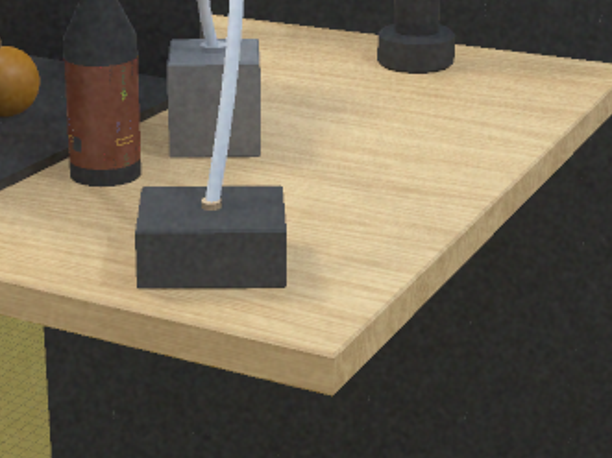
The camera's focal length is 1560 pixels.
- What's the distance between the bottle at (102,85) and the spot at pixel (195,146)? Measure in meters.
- The 3D distance between the bottle at (102,85) and the spot at pixel (195,146) comes to 0.12m.
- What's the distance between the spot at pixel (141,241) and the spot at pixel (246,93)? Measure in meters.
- The 3D distance between the spot at pixel (141,241) and the spot at pixel (246,93) comes to 0.28m.
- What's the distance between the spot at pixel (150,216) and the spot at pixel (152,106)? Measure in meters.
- The 3D distance between the spot at pixel (150,216) and the spot at pixel (152,106) comes to 0.36m.
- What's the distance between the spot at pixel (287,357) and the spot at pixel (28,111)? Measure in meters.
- The 3D distance between the spot at pixel (287,357) and the spot at pixel (28,111) comes to 0.51m.
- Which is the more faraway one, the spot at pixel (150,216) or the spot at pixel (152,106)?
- Between the spot at pixel (150,216) and the spot at pixel (152,106), the object deeper in the scene is the spot at pixel (152,106).
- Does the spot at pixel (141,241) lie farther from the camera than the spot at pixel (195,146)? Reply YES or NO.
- NO
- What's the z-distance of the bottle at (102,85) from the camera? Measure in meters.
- In this image, the depth of the bottle at (102,85) is roughly 1.23m.
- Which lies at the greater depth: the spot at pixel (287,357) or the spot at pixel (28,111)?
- Measured from the camera, the farther of the spot at pixel (287,357) and the spot at pixel (28,111) is the spot at pixel (28,111).
